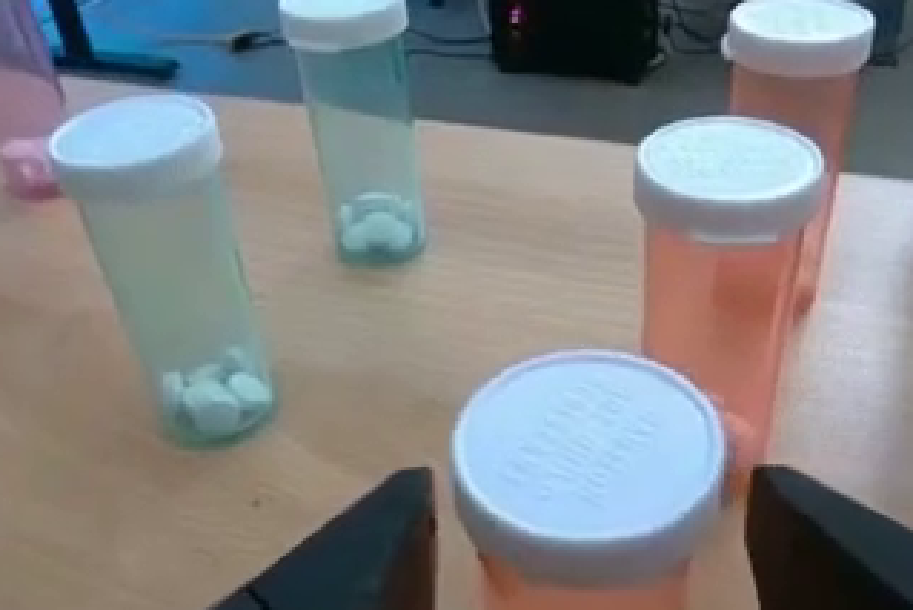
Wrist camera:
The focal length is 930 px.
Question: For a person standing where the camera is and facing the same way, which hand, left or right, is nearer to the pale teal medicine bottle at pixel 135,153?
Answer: left

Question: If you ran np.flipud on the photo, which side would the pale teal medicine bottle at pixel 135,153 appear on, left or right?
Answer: left

